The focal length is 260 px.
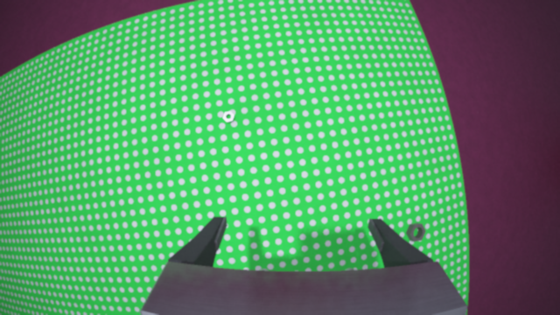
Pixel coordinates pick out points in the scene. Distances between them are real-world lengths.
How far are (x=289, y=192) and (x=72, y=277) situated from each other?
29.0 cm

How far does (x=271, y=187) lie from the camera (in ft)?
0.828

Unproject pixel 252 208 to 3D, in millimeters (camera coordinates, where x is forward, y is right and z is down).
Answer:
(249, -27, 50)

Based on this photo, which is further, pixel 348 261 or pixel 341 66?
pixel 341 66

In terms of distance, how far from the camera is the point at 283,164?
0.840 feet

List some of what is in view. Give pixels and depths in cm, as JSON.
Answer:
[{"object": "nut", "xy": [227, 114], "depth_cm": 25.4}]

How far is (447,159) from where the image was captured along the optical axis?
0.272 m

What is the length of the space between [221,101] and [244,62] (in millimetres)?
51

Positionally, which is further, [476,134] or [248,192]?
[476,134]

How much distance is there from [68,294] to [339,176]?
0.366m

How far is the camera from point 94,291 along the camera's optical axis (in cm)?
22.1

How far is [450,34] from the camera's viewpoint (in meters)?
1.132

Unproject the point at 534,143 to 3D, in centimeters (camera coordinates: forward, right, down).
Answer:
(112.0, 169.7, -9.6)

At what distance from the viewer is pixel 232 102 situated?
0.259 metres

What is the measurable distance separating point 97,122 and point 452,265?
46.8 centimetres

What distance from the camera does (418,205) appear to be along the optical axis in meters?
0.263

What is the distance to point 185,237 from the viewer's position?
0.240 m
